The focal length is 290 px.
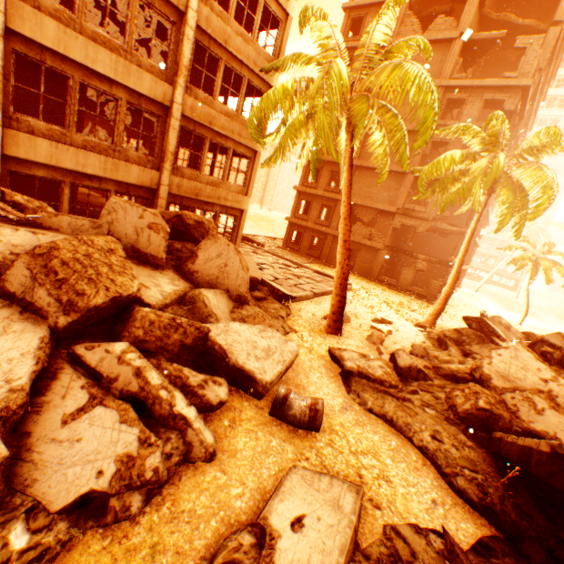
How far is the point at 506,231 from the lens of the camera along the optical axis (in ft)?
138

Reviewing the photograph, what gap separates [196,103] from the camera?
11506 mm

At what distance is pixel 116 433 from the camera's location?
3652 mm

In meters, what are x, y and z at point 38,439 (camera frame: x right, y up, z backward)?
(-2.94, -1.91, -3.47)

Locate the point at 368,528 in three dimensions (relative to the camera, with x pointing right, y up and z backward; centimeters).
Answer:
(110, -312, -368)

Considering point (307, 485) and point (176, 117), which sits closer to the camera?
point (307, 485)

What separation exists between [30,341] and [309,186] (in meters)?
27.1

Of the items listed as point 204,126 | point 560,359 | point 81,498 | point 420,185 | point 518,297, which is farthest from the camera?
point 518,297

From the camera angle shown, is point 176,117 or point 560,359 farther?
point 176,117

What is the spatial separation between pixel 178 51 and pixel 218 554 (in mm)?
13688

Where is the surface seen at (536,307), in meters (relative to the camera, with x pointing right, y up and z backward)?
(42.30, -4.17, -48.81)

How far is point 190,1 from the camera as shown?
10025 mm

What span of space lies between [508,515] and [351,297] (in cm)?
1210

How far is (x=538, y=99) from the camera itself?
29.9 m

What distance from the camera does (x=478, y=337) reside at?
34.8 feet

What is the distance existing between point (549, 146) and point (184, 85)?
17159mm

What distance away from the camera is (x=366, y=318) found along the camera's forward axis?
12.2 meters

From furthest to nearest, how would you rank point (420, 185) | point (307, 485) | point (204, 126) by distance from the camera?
point (420, 185)
point (204, 126)
point (307, 485)

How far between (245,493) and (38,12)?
1182 cm

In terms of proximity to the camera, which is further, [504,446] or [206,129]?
[206,129]

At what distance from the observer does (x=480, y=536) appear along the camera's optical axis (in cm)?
411

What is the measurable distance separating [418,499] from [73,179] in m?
12.0

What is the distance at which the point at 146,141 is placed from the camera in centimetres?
1993
